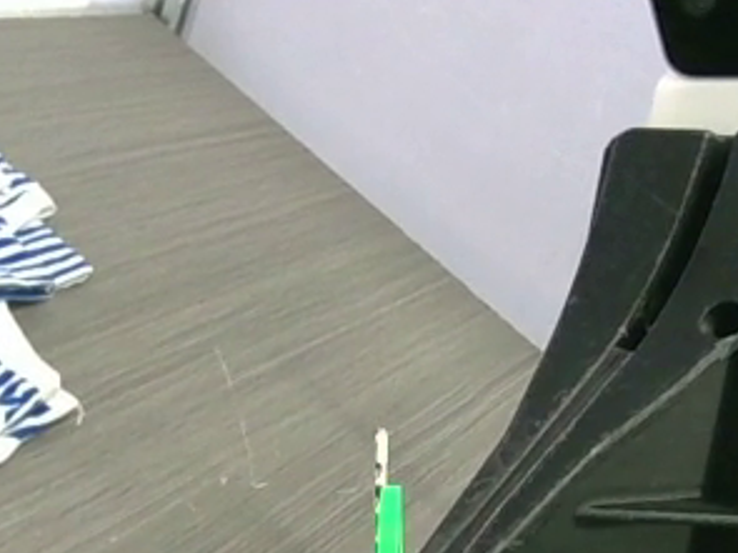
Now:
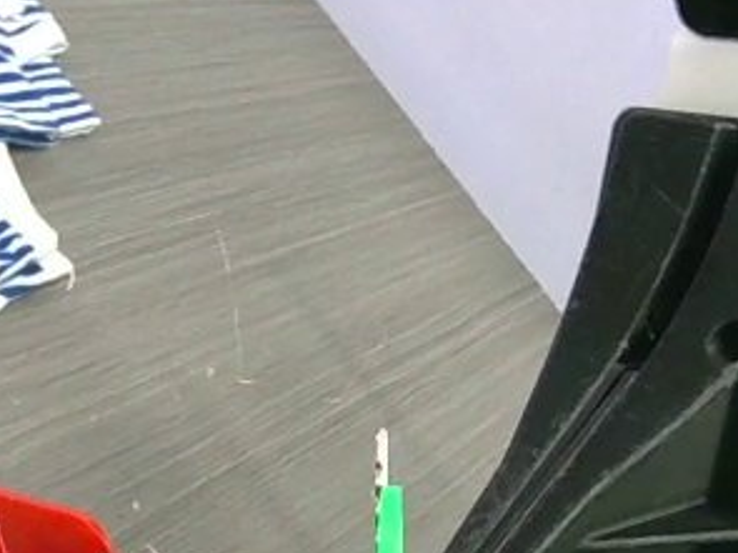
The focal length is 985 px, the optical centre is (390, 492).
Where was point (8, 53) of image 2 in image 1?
[1, 222]
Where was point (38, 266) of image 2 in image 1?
[45, 406]
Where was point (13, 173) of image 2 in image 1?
[15, 327]
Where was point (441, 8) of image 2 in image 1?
[405, 116]
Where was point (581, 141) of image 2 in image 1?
[558, 211]
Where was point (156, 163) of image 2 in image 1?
[150, 298]
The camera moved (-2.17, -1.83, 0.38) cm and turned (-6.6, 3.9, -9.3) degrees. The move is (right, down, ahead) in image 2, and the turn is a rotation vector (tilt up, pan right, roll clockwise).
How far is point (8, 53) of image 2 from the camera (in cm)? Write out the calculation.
Same point in image 1: (1, 222)
Lens distortion: small
Corrected for the turn = (1, 222) rotated by (6.6, -3.9, 9.3) degrees = (-35, 15)
Shift in x = -35 - 8 = -43 px
Pixels from centre = -35 - 390 = -425 px
Depth = (focal length * move right - pixels from centre * move ahead) / shift = (985 * (-2.17) - (-425) * 0.38) / (-43) = (-2137.45 - (-161.5)) / (-43) = -1975.95 / (-43) = 46.0 cm
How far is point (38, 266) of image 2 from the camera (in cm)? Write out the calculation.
Same point in image 1: (45, 406)
Lens distortion: small
Corrected for the turn = (45, 406) rotated by (6.6, -3.9, 9.3) degrees = (-11, 223)
Shift in x = -11 - 38 = -49 px
Pixels from centre = -11 - 390 = -401 px
Depth = (focal length * move right - pixels from centre * move ahead) / shift = (985 * (-2.17) - (-401) * 0.38) / (-49) = (-2137.45 - (-152.38)) / (-49) = -1985.07 / (-49) = 40.5 cm
